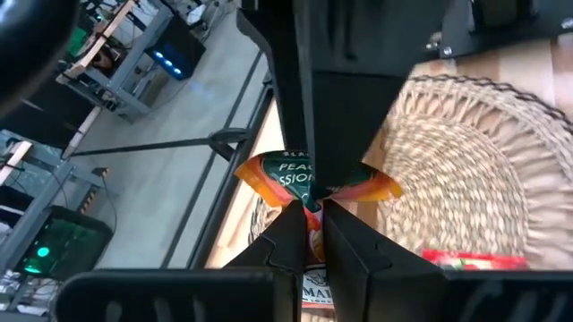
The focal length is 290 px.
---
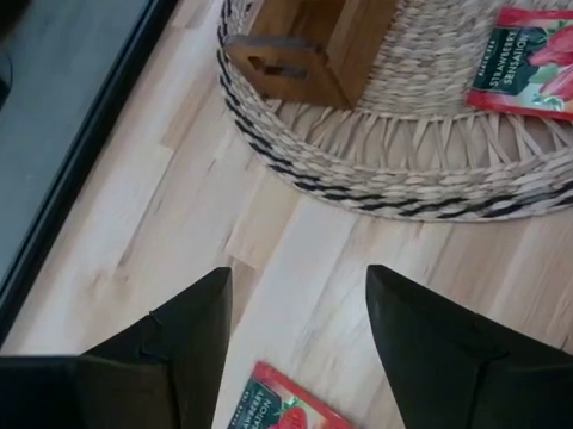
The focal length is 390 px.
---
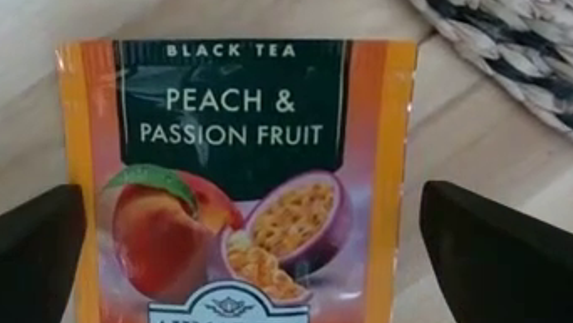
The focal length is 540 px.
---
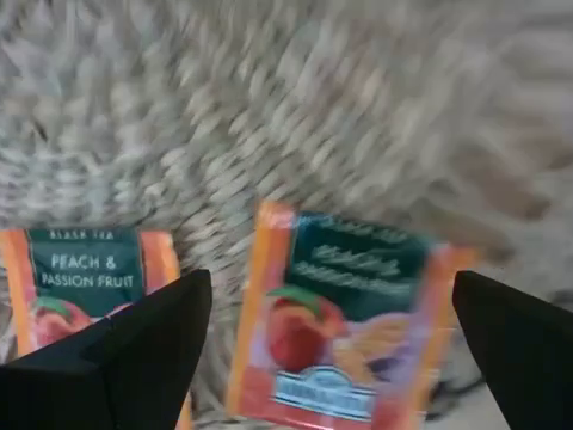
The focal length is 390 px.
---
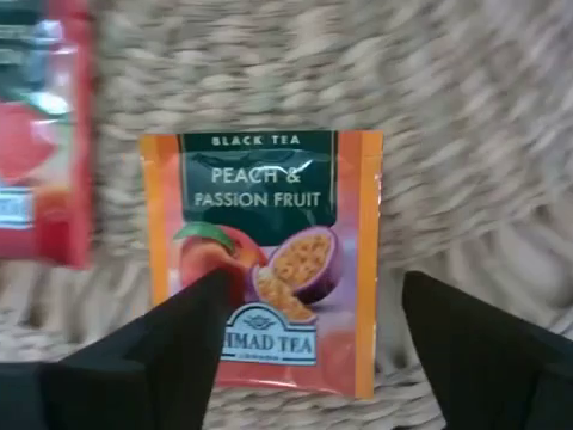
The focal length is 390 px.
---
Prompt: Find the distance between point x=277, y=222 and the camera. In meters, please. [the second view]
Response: 0.28 meters

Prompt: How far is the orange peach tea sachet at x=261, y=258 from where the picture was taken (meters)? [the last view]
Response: 0.11 meters

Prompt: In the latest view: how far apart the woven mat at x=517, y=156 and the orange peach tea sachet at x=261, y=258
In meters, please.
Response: 0.08 meters

